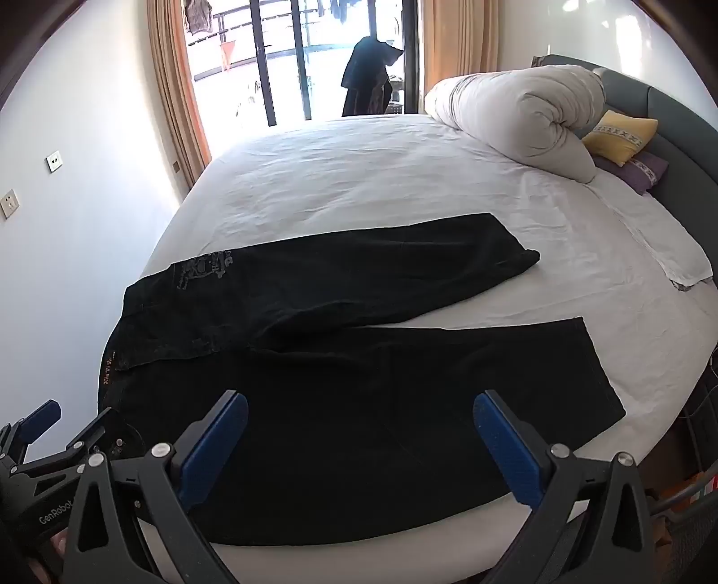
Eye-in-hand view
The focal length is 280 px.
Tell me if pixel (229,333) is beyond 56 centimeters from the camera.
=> No.
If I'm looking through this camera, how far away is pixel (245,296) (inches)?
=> 15.4 inches.
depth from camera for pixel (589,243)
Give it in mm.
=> 490 millimeters.
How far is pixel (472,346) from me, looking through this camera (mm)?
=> 331 millimeters.
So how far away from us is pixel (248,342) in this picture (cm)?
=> 33.5 centimeters.
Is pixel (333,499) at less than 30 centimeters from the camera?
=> Yes.
